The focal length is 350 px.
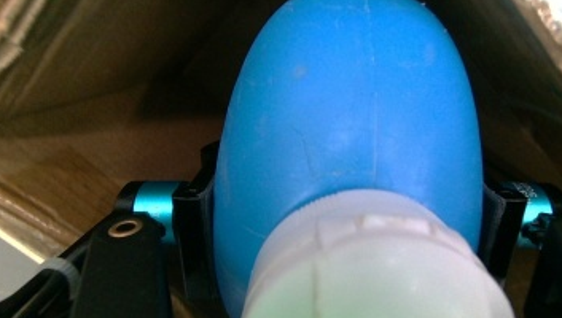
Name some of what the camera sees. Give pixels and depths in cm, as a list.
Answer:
- blue rubber bulb (351, 100): 6.9 cm

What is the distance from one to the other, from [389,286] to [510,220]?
0.157ft

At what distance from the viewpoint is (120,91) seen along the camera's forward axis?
5.69 inches

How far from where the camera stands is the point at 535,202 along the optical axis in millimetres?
78

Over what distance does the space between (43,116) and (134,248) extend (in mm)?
57

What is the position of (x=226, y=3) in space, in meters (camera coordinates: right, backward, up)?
(-0.030, -0.193, 0.086)

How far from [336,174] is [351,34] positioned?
0.031 metres

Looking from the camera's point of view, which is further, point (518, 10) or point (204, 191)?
point (204, 191)

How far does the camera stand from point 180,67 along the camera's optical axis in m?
0.211

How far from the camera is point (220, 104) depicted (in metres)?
0.230

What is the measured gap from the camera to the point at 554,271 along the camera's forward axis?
63 millimetres

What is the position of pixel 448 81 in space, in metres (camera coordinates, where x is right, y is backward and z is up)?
(0.037, -0.074, 0.017)

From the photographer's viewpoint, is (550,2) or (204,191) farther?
(204,191)

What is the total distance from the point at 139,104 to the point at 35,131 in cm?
6.1

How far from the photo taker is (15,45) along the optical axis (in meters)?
0.064

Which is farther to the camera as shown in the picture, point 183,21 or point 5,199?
point 183,21

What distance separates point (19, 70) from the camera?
0.241 feet

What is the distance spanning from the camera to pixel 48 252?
0.066 metres
